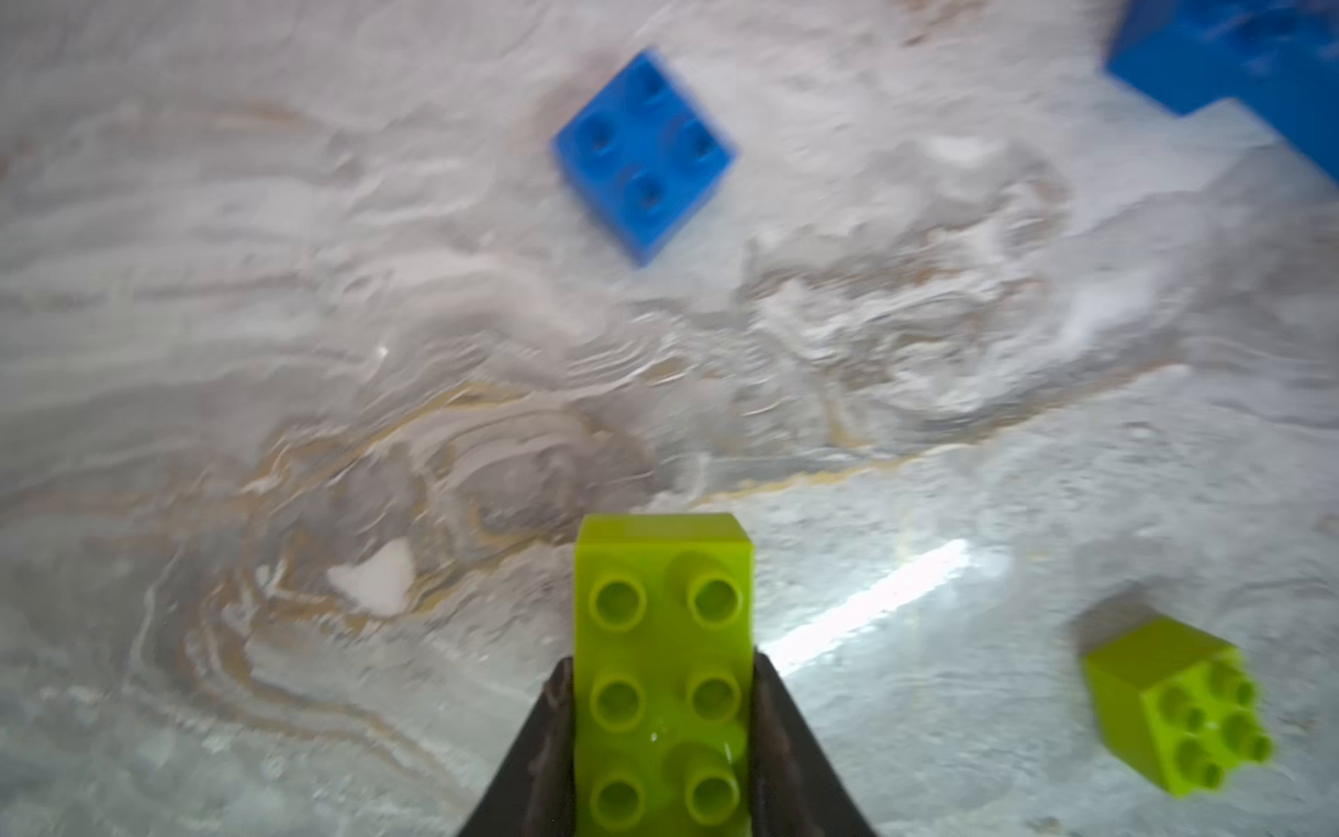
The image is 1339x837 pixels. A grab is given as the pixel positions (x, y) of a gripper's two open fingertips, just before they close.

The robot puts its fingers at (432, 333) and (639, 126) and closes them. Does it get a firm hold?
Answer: No

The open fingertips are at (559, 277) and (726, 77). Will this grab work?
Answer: Yes

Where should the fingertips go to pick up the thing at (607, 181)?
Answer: [[566, 246], [713, 102]]

